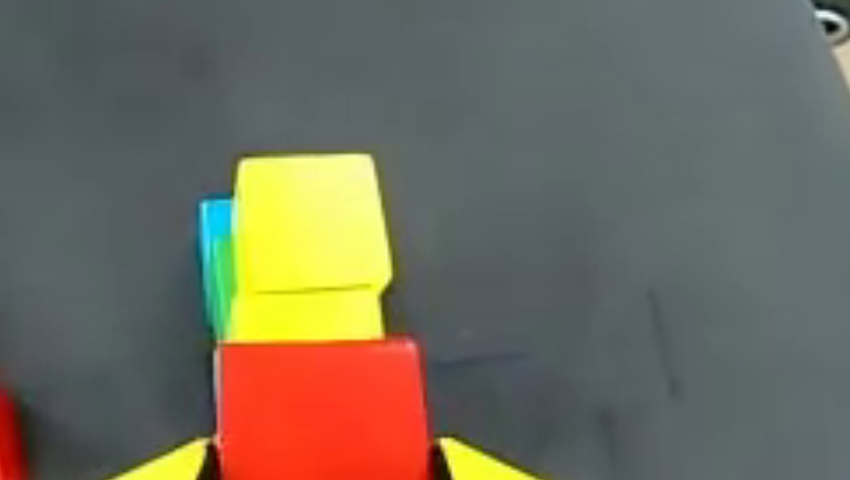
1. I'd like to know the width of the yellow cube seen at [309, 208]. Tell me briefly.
Looks like 1.2 inches.
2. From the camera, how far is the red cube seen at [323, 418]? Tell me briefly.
Maybe 4.3 inches.
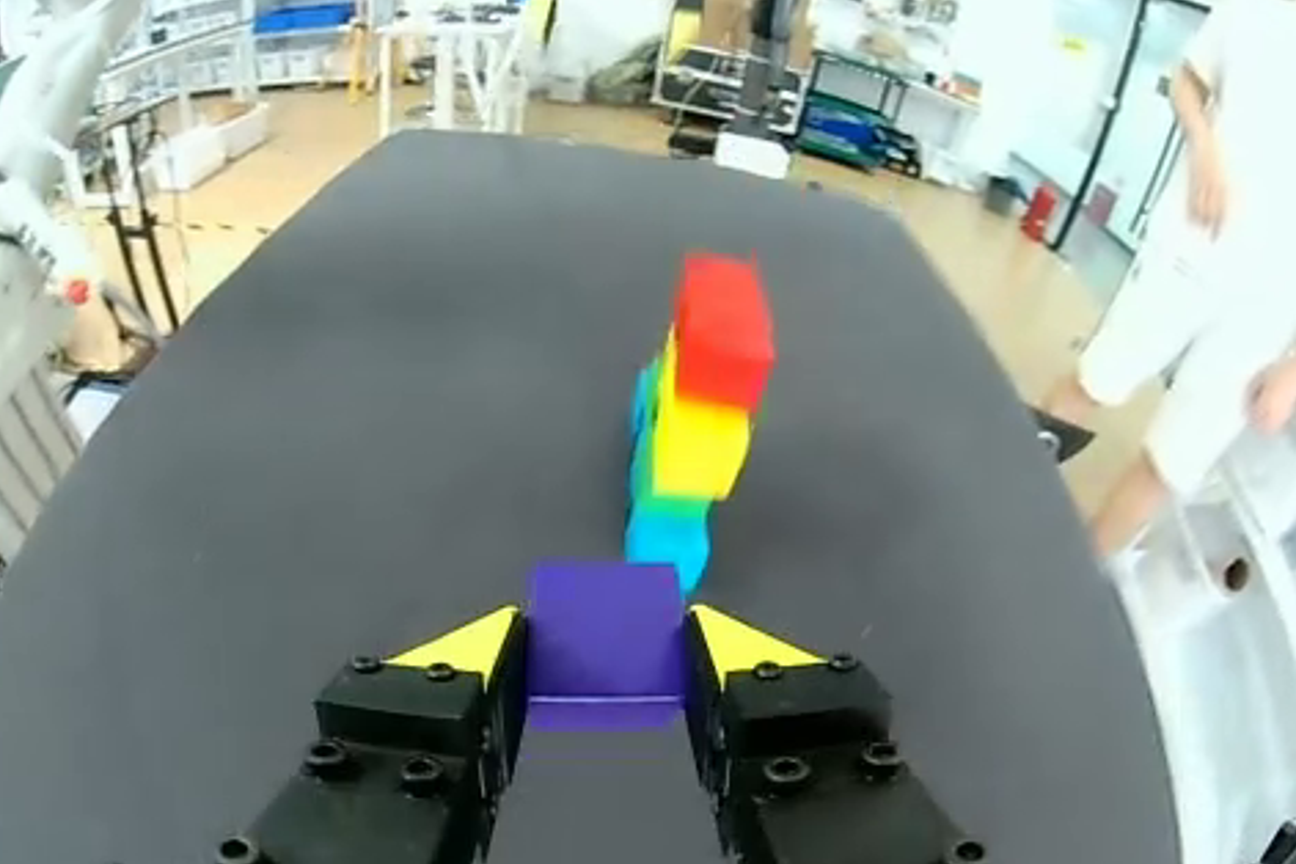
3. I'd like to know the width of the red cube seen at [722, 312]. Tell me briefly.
Looks like 1.4 inches.
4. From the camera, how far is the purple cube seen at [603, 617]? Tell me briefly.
Maybe 4.3 inches.
